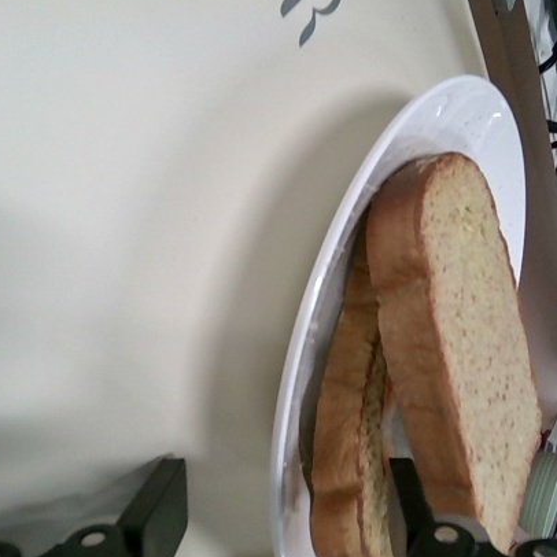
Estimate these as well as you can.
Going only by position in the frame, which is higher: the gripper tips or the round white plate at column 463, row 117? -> the round white plate at column 463, row 117
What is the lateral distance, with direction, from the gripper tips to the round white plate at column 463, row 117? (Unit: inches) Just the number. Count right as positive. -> 2.6
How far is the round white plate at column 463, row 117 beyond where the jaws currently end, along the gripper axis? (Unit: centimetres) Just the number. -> 5.6
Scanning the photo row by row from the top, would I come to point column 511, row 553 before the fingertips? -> no
